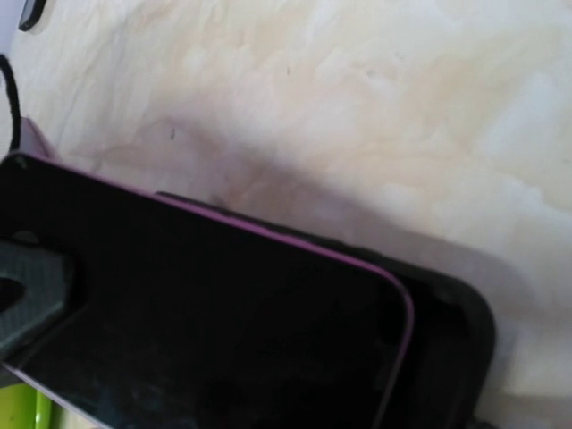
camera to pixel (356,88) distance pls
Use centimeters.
13.5

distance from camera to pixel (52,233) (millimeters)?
133

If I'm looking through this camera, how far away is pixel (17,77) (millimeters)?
522

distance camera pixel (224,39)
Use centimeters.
19.0

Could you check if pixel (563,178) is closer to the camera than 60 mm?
no

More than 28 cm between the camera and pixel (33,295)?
no

